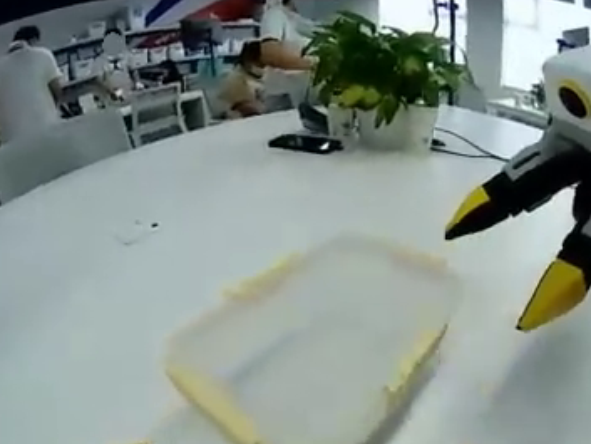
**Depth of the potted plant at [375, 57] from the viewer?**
Approximately 69.9 centimeters.

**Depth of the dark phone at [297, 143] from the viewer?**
Approximately 80.4 centimeters.

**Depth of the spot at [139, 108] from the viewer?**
Approximately 286.1 centimeters.

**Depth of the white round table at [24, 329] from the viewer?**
Approximately 28.0 centimeters.

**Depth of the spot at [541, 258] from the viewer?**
Approximately 36.6 centimeters.

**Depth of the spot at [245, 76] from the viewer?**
Approximately 251.6 centimeters.

